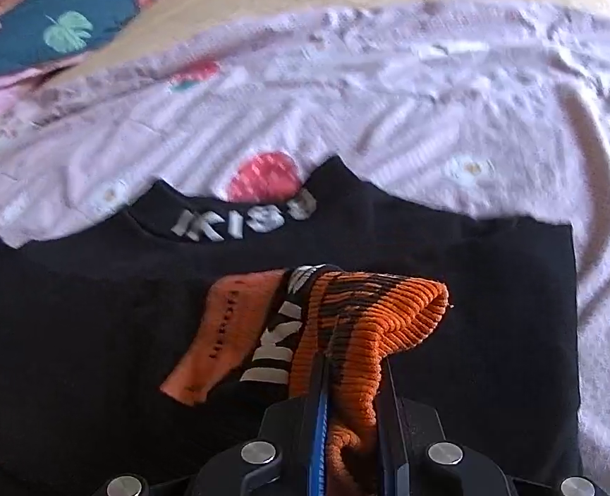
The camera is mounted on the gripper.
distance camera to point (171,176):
0.340 metres
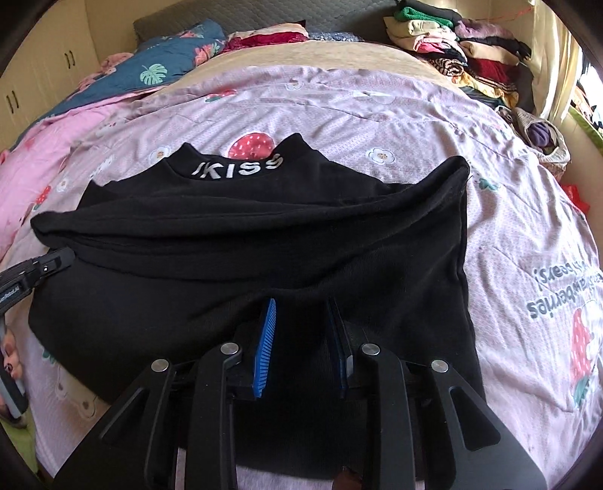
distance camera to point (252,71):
0.364 metres
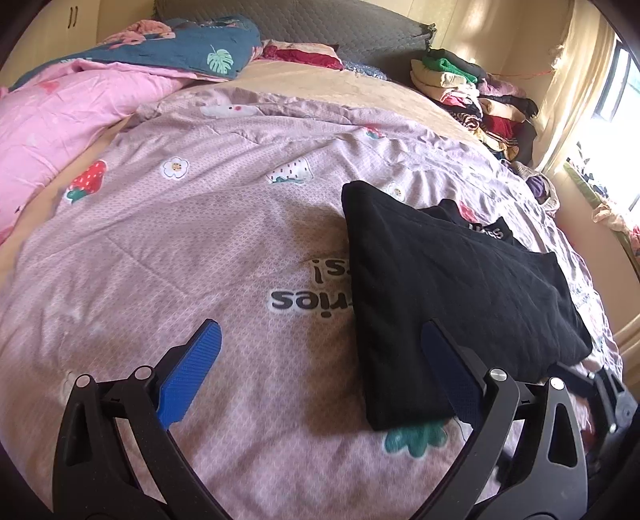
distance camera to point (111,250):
0.162 metres
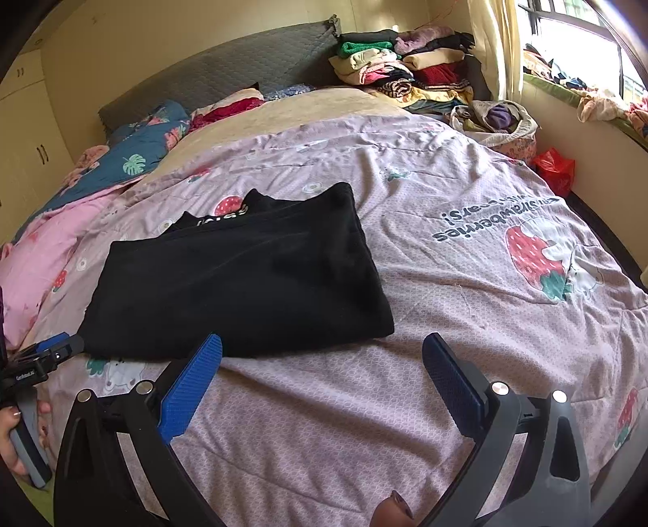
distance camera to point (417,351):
0.174 metres
